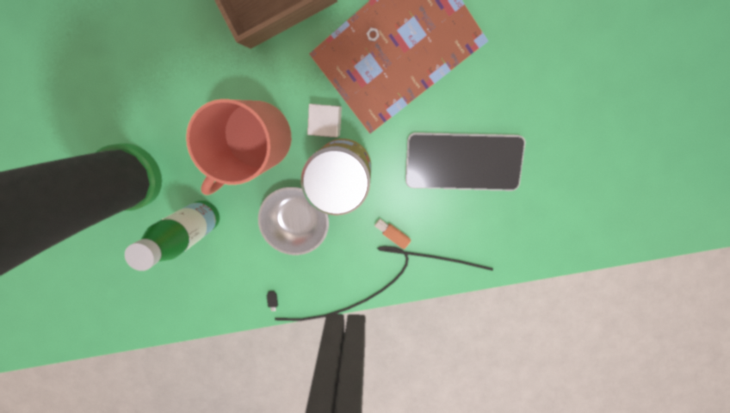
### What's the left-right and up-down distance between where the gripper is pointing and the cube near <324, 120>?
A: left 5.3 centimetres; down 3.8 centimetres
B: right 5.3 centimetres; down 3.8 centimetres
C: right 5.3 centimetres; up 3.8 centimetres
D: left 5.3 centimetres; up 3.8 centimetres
D: left 5.3 centimetres; up 3.8 centimetres

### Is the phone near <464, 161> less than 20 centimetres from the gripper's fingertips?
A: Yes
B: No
B: No

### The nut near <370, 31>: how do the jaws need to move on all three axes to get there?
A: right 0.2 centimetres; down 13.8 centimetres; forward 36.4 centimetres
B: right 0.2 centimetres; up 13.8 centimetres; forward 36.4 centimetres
B: right 0.2 centimetres; up 13.8 centimetres; forward 36.4 centimetres

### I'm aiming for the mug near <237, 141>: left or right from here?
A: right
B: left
B: left

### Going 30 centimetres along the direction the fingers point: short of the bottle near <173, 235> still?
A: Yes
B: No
B: No

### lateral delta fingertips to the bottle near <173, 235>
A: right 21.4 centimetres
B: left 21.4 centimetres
B: left 21.4 centimetres

